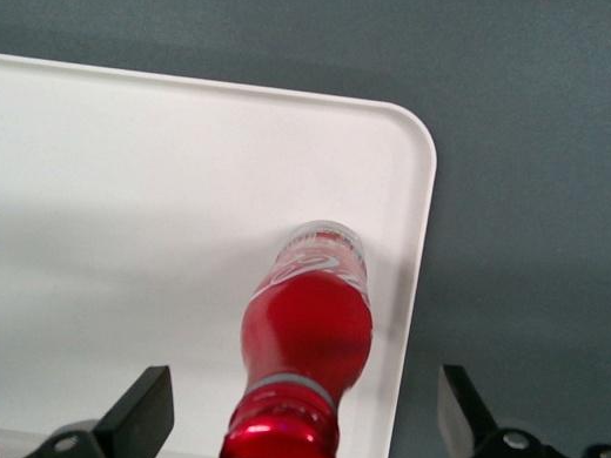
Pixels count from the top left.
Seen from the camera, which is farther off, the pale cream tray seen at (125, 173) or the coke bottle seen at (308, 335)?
pale cream tray
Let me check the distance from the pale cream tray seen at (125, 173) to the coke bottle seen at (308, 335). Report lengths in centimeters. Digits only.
19.4
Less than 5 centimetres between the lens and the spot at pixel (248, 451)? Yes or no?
no
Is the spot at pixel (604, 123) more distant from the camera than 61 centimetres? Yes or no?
no
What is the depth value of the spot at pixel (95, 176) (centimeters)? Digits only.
29.1
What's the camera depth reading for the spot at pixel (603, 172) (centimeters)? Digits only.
27.1
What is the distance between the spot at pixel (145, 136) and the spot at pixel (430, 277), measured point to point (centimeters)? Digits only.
20.1
